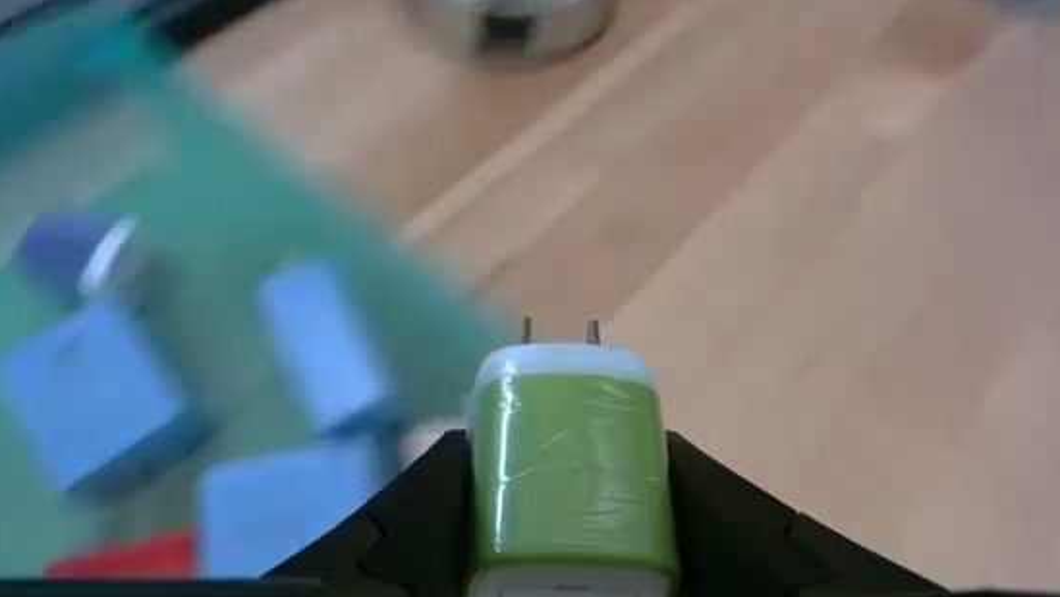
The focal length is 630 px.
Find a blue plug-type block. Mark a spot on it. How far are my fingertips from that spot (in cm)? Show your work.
Where the fingertips would meet: at (554, 459), depth ≈ 11.0 cm
Blue plug-type block: at (101, 410), depth ≈ 20.3 cm
Forward = object depth - fingertip depth = 20.3 - 11.0 = 9.3 cm
Right of the fingertips ≈ -13.9 cm
Down from the fingertips ≈ 0.1 cm
Total distance = √(forward² + right² + down²) = √(9.3² + (-13.9)² + 0.1²) = 16.7 cm
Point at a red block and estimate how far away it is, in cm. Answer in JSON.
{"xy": [163, 557], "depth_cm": 19.3}
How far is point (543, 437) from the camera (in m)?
0.080
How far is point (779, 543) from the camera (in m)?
0.066
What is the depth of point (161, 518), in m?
0.217
